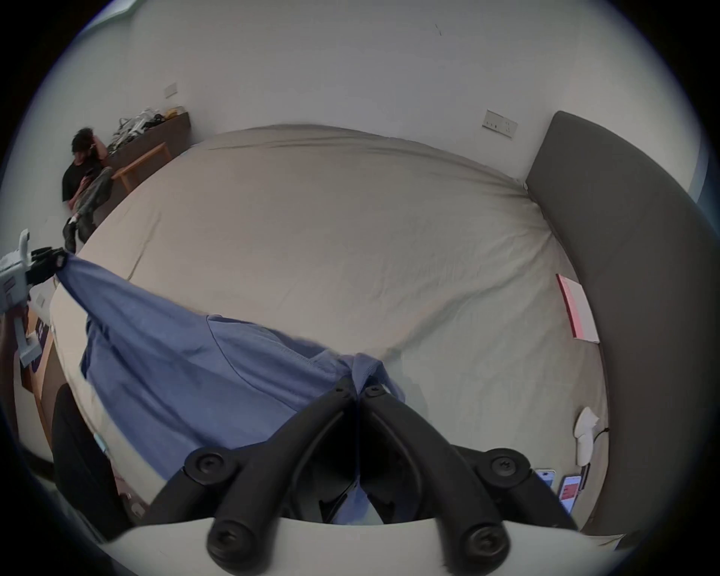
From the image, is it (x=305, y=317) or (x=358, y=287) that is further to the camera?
(x=358, y=287)

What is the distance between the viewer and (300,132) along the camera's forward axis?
87.9cm

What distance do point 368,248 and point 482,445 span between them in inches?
16.20

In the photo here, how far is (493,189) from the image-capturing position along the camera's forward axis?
71.2cm

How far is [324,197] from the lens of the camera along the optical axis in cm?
52.6

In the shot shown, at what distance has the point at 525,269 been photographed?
44.8 cm

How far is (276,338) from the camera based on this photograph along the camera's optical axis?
0.304 metres

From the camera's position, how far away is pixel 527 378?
0.945 ft

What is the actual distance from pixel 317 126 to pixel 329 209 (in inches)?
32.86

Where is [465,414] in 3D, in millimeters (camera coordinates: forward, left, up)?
(258, -158, -190)

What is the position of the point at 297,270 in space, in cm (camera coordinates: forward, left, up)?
(38.2, 11.6, 3.4)

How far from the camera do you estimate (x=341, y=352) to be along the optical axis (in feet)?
0.994

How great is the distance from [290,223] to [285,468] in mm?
479

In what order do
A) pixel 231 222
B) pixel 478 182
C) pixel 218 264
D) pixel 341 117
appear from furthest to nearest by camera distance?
1. pixel 341 117
2. pixel 478 182
3. pixel 231 222
4. pixel 218 264

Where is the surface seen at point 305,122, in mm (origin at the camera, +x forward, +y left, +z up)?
(937, 309, 933)

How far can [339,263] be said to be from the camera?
40.0 centimetres

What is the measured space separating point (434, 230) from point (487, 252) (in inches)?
5.76

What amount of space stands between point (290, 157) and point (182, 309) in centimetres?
66.5

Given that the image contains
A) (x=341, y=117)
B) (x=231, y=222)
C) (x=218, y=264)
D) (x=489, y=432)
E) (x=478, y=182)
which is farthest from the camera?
(x=341, y=117)

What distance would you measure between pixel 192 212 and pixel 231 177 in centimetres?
20.1

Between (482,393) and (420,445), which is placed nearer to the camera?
(420,445)

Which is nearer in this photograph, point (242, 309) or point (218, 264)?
point (242, 309)

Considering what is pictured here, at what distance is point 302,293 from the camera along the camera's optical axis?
0.355 meters
